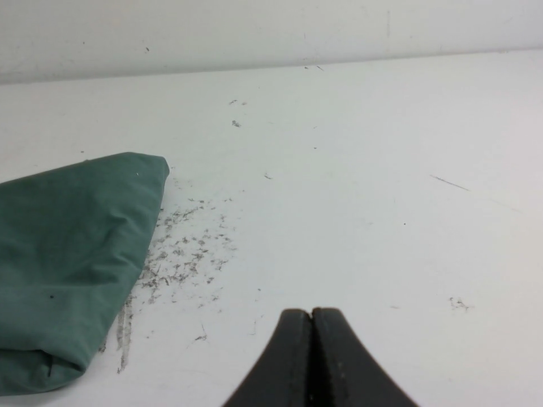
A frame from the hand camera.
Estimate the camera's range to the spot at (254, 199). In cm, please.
Close to 44.9 centimetres.

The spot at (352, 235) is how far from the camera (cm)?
I'd estimate 39.5 centimetres.

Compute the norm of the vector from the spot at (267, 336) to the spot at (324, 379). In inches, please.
My estimate is 9.2 inches.

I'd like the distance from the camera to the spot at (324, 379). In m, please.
Close to 0.087 metres.

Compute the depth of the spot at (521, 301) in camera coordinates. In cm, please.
Maybe 32.3 centimetres.

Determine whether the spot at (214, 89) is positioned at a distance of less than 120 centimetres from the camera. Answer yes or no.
yes

